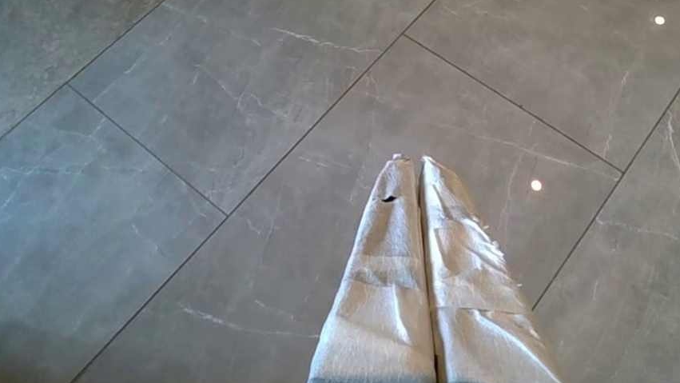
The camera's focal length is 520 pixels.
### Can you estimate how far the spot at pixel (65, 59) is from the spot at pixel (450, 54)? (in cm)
In the real scene, the spot at pixel (450, 54) and the spot at pixel (65, 59) are separated by 63.4 cm, point to point.

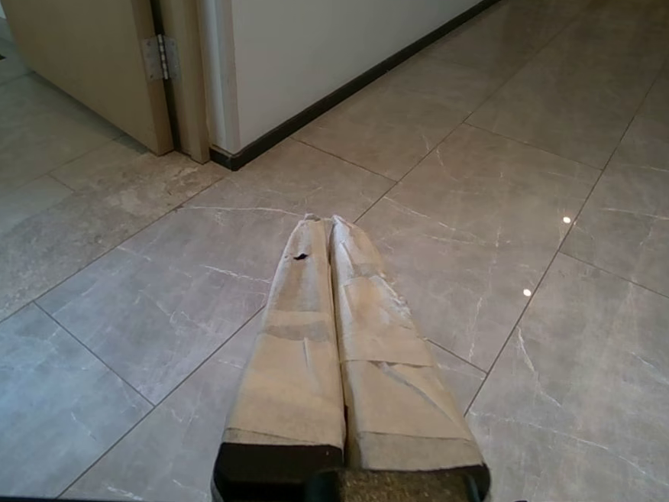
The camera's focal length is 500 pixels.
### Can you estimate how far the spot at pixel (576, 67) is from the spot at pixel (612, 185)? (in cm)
In the real scene, the spot at pixel (612, 185) and the spot at pixel (576, 67) are separated by 78.7 cm, point to point.

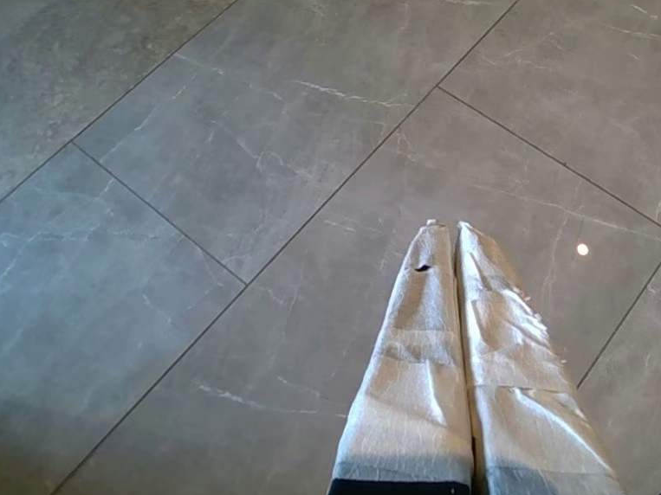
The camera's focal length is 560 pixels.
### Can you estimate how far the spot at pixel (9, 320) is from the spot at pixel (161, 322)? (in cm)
In the real scene, the spot at pixel (161, 322) and the spot at pixel (9, 320) are separated by 20.2 cm, point to point.

